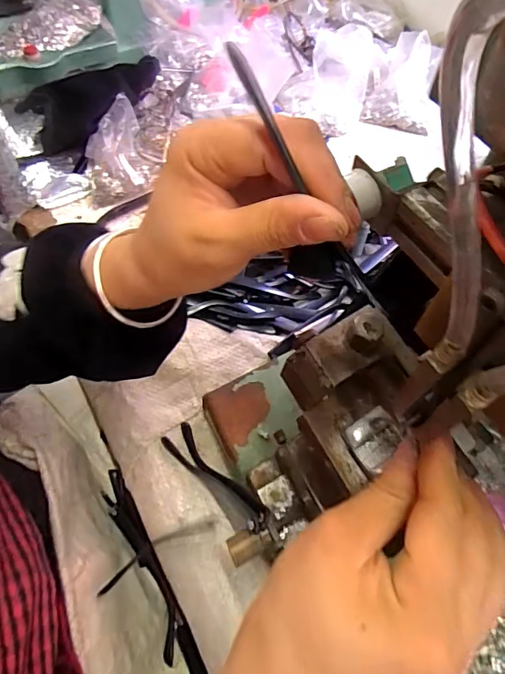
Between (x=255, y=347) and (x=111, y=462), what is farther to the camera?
(x=111, y=462)

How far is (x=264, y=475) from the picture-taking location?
0.383 metres

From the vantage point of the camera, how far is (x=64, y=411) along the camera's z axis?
0.551 meters

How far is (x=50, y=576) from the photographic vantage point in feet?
1.233

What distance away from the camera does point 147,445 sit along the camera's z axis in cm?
44.9

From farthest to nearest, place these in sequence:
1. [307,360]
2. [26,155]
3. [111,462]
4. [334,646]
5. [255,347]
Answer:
[26,155]
[111,462]
[255,347]
[307,360]
[334,646]

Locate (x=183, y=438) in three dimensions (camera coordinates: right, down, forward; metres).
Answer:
(-0.063, 0.086, 0.454)

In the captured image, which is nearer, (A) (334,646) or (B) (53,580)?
(A) (334,646)

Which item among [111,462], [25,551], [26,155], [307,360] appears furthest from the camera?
[26,155]

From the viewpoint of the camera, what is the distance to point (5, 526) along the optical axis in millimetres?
342

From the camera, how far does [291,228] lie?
16.8cm

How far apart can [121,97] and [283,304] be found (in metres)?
0.368

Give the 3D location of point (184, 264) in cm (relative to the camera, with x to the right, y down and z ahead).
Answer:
(-3.0, -3.6, 20.0)

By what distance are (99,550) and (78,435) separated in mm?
130

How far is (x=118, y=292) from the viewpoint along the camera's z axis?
0.245m

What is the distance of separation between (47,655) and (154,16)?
0.811 meters

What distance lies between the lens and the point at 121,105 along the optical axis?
565 millimetres

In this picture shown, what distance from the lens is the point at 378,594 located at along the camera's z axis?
0.657 ft

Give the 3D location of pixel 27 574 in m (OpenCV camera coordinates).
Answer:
(-0.146, 0.146, 0.345)

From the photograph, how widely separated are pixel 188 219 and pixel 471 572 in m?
0.192

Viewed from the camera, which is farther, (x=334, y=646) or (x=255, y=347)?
(x=255, y=347)

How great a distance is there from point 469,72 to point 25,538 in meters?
0.396

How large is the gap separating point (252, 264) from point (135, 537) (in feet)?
1.030
